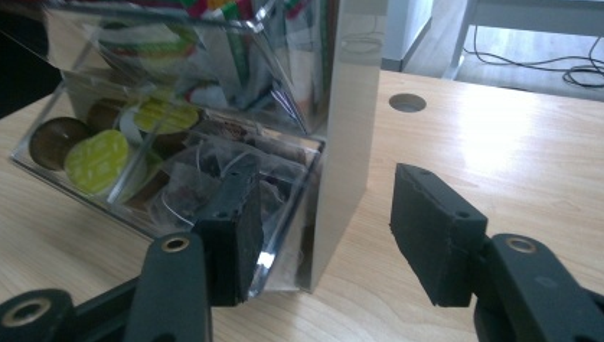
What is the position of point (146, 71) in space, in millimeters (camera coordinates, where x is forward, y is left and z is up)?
(195, 98, 63)

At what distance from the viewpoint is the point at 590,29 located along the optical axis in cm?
141.7

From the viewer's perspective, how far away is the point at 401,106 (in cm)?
42.9

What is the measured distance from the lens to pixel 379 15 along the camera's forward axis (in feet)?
0.67

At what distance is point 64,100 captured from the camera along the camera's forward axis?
28.8 centimetres

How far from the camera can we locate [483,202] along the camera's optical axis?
0.30 meters

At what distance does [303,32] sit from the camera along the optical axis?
13.3 centimetres

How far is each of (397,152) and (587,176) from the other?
7.26 inches

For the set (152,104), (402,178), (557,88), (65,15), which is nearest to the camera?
(402,178)

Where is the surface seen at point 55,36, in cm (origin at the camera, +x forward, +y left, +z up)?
(19.0, 15.1, 8.2)

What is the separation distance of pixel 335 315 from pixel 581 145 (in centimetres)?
33.6

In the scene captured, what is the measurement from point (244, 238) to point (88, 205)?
7.93 inches

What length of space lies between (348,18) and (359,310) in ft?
0.64

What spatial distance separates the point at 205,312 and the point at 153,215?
18.8 centimetres

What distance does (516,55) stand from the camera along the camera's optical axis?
74.58 inches

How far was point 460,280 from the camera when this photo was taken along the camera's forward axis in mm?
75

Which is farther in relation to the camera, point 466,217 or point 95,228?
point 95,228

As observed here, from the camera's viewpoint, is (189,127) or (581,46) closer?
(189,127)

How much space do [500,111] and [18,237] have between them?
0.56 meters

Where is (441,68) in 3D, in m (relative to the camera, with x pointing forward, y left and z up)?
(1.803, -0.807, 0.592)

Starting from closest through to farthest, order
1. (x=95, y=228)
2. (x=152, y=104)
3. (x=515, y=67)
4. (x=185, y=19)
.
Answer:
(x=185, y=19) < (x=152, y=104) < (x=95, y=228) < (x=515, y=67)

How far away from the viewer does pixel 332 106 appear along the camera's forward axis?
6.58 inches
